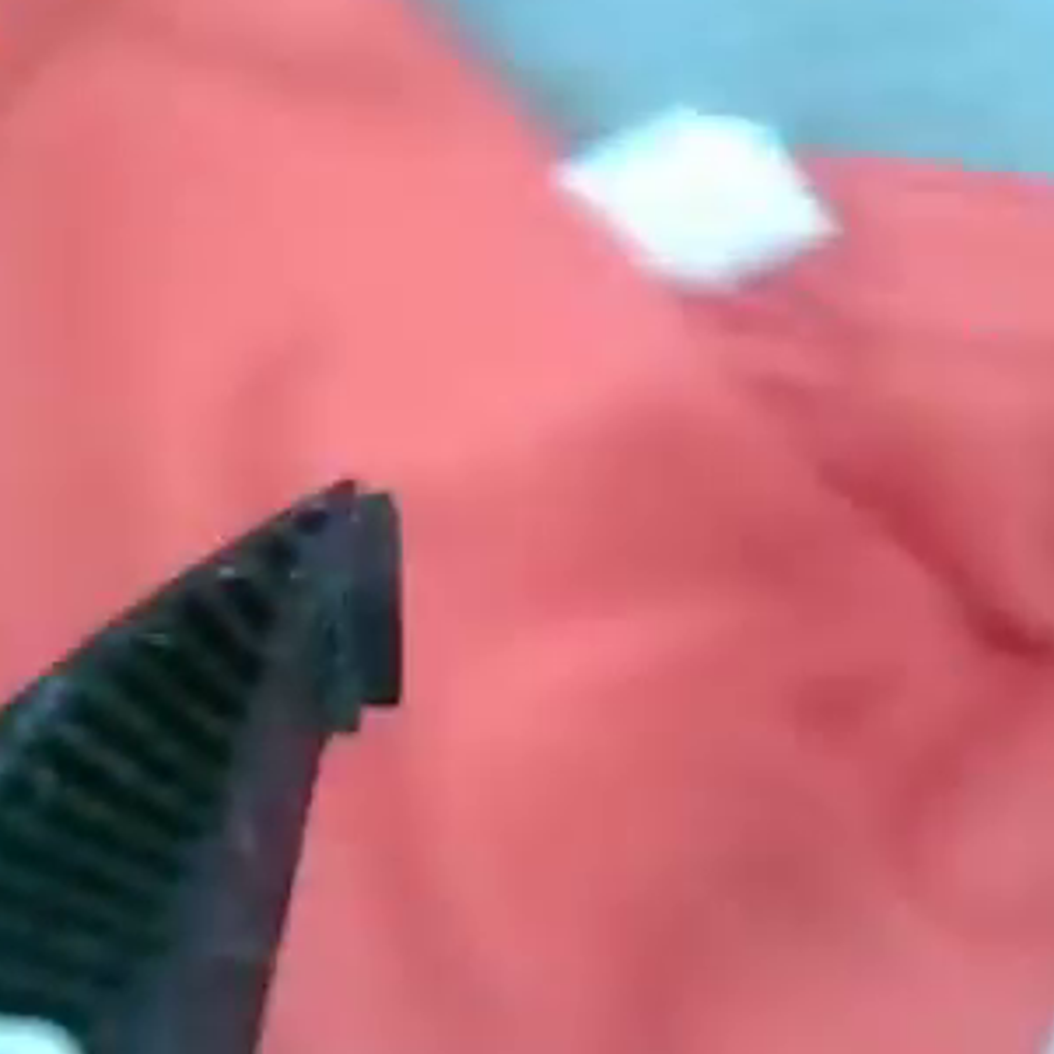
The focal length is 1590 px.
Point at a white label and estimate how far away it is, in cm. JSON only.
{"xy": [702, 190], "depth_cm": 17.5}
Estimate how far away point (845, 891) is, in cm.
21.0
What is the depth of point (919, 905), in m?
0.210
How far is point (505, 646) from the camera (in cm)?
19.6
